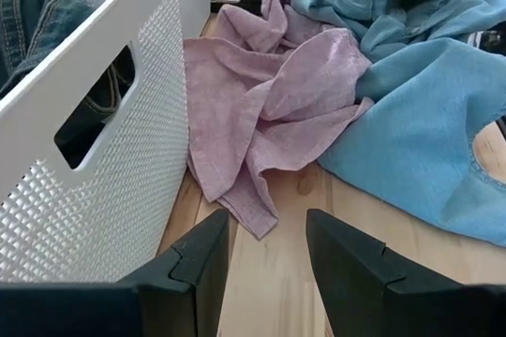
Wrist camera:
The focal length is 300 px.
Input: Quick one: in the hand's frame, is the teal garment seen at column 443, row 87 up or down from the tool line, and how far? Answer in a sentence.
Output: For the arm to point straight at the teal garment seen at column 443, row 87, its up/down shift in the gripper's frame is 0.035 meters up.
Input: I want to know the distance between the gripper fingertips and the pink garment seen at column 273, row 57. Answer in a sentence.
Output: Measured at the fingertips, my distance to the pink garment seen at column 273, row 57 is 0.290 meters.
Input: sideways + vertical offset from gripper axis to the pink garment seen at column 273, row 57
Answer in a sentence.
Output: The in-plane displacement from the gripper axis to the pink garment seen at column 273, row 57 amounts to 0.022 meters right and 0.060 meters up.
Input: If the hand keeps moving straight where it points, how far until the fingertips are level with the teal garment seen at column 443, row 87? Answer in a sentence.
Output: In the gripper's forward direction, the gap from the tips to the teal garment seen at column 443, row 87 measures 0.169 meters.
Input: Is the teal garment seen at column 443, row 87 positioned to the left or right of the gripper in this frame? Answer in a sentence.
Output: The teal garment seen at column 443, row 87 is positioned to the gripper's right.
